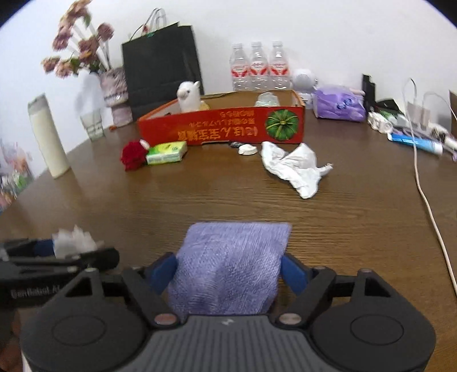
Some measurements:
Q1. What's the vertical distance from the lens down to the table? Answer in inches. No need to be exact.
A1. ~6in.

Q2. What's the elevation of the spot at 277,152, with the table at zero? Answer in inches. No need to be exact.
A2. ~1in.

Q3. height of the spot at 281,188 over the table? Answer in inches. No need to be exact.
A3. ~0in.

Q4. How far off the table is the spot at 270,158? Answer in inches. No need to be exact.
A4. ~1in.

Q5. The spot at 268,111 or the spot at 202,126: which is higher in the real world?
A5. The spot at 268,111.

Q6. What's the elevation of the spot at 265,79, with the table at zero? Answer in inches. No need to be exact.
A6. ~4in.

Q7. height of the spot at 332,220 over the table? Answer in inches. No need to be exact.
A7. ~0in.

